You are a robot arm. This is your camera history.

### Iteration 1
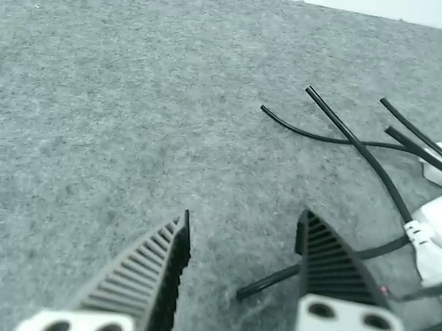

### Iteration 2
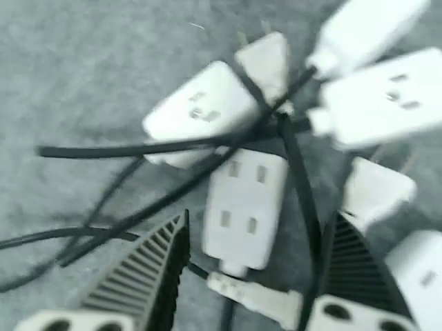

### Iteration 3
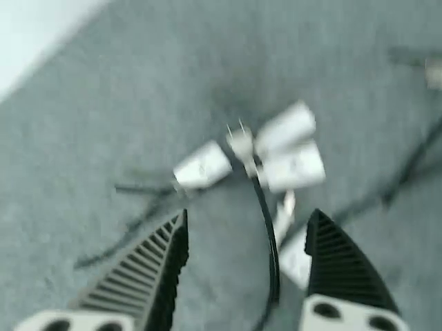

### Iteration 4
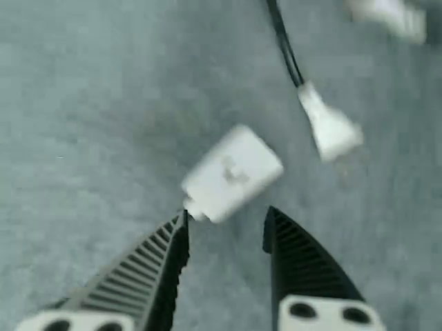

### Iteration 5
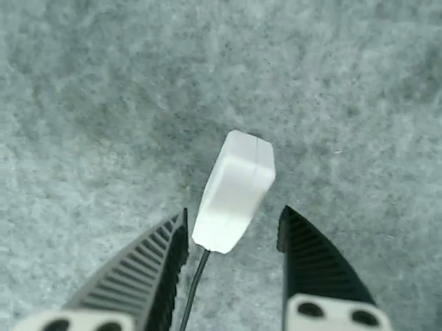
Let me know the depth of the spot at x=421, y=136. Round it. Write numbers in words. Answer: Fifteen centimetres.
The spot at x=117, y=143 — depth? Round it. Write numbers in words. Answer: Sixteen centimetres.
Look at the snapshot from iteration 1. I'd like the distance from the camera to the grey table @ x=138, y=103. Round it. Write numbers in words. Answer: Twenty-six centimetres.
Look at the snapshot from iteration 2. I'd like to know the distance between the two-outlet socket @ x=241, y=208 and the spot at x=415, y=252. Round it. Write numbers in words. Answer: Seven centimetres.
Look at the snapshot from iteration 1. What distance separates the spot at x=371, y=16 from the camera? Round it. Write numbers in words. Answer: Thirty-nine centimetres.
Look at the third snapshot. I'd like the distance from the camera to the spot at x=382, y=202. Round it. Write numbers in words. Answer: Twenty-eight centimetres.
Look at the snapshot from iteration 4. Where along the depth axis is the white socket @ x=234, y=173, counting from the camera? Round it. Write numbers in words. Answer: Eighteen centimetres.
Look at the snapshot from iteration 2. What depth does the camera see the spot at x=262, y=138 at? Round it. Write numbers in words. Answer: Fifteen centimetres.
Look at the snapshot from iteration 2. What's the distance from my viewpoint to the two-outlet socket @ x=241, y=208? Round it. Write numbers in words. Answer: Fourteen centimetres.
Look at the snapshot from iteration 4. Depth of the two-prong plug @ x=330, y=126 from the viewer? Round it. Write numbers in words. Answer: Eighteen centimetres.
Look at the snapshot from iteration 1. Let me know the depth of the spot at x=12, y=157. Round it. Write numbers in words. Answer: Twenty-two centimetres.
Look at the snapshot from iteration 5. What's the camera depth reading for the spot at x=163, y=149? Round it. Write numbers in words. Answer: Sixteen centimetres.
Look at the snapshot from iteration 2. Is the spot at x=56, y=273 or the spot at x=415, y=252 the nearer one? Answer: The spot at x=415, y=252.
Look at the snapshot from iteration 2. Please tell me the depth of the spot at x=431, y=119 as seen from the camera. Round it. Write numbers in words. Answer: Thirteen centimetres.
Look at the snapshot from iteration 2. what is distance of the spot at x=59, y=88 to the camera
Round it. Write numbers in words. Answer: Nineteen centimetres.
